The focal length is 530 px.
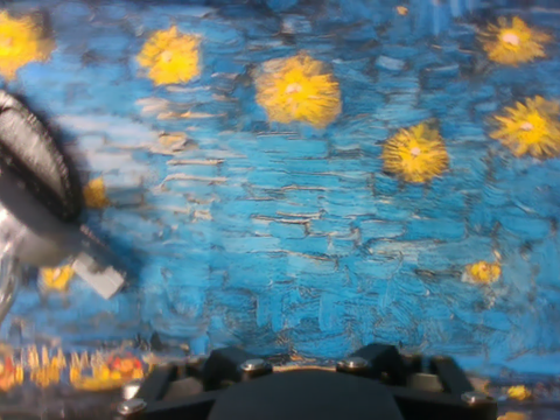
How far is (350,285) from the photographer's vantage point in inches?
16.55

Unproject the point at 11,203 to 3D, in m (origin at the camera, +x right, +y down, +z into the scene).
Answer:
(-0.175, -0.004, 0.358)

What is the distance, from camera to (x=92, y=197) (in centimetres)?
43.0

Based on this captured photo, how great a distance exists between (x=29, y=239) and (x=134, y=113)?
0.132 meters

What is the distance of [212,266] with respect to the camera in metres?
0.425

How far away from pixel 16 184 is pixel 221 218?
0.484 ft

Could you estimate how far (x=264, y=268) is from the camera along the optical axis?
42.4 centimetres

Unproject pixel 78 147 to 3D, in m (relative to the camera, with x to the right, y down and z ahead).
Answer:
(-0.159, -0.049, 0.430)

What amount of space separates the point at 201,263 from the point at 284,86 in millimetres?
156

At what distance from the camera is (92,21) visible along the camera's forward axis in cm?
42.5

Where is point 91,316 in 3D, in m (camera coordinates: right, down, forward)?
(-0.149, 0.085, 0.432)

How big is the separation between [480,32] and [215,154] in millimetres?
234

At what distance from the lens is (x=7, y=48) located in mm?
431

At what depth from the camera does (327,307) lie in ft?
1.383

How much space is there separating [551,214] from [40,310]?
1.359ft

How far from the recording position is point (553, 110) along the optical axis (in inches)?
16.17

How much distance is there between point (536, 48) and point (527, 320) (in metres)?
0.218

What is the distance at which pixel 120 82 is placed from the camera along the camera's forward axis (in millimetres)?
428
